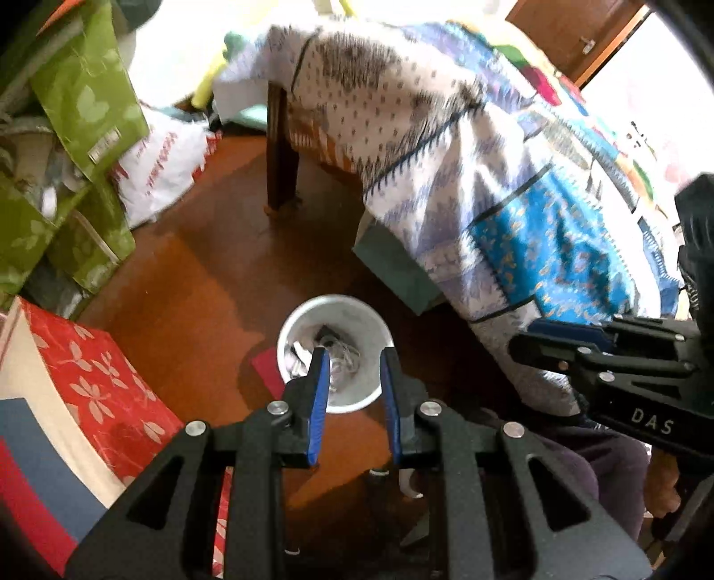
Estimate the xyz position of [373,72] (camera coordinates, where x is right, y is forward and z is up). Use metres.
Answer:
(0.018, 0.227, 0.230)

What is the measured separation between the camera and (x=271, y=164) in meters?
0.506

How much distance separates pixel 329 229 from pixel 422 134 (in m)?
0.472

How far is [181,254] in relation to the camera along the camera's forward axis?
22.43 inches

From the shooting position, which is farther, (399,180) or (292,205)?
(292,205)

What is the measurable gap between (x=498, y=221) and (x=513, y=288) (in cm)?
8.3

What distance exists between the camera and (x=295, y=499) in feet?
1.532

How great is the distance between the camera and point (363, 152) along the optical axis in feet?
0.960

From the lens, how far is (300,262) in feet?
2.109

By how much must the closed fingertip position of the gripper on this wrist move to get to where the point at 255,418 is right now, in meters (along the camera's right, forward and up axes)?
(-0.031, -0.057, -0.005)

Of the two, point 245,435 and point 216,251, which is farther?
point 216,251

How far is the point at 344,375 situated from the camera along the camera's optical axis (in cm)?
55.6

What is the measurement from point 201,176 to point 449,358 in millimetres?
842

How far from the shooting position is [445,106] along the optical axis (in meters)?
0.221

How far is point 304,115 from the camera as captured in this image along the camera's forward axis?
0.323 m

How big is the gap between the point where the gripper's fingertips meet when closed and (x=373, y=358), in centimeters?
37.6

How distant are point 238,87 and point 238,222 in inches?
14.90

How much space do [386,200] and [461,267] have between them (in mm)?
120

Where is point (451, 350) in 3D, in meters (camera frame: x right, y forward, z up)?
(0.245, 0.669, -0.162)

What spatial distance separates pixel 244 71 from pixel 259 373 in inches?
21.92

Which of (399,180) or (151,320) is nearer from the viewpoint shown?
(399,180)

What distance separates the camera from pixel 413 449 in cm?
6.5

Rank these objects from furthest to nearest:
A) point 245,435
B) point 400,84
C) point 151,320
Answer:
point 151,320 > point 400,84 > point 245,435

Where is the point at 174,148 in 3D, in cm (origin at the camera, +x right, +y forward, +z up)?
(-44.2, 49.2, 33.6)

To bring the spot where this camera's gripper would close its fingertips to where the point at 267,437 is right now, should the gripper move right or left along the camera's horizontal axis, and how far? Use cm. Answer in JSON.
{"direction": "left", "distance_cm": 2.5}

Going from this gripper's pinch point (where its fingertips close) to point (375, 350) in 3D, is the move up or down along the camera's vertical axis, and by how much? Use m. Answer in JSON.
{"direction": "down", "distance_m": 0.077}

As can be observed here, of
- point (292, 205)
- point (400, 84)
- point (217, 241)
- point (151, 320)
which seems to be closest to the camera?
point (400, 84)
